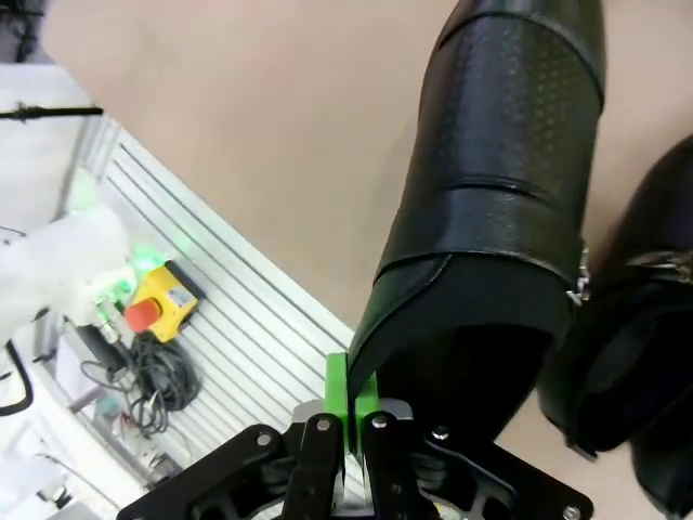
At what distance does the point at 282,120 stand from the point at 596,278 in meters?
0.249

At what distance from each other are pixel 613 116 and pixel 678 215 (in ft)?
0.260

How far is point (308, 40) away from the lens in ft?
0.833

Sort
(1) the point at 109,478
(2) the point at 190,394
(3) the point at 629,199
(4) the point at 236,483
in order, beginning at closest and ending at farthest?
(4) the point at 236,483 → (3) the point at 629,199 → (2) the point at 190,394 → (1) the point at 109,478

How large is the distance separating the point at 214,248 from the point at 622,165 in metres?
0.462

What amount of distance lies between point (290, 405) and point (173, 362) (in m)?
0.201

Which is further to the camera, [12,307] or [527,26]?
[12,307]

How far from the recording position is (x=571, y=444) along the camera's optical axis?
0.586 feet

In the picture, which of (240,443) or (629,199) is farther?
(629,199)

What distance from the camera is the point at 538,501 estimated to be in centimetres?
7.2

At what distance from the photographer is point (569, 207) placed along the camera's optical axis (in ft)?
0.363

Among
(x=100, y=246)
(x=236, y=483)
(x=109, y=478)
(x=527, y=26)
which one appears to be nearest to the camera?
(x=236, y=483)

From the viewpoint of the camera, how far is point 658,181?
191 mm

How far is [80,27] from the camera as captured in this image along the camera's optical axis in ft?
1.027

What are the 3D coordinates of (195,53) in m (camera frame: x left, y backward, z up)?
(0.127, -0.283, 0.179)

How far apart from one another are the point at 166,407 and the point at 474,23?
673 millimetres

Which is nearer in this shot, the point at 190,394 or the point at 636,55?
the point at 636,55

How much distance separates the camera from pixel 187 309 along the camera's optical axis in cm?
49.8

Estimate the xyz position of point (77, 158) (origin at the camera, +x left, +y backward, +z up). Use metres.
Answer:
(1.167, -1.388, 0.466)

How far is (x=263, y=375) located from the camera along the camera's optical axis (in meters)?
0.539

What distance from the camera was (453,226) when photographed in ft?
0.359

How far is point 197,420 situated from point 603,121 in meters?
0.704

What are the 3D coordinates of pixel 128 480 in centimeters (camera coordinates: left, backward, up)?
(45.7, -65.1, -44.9)
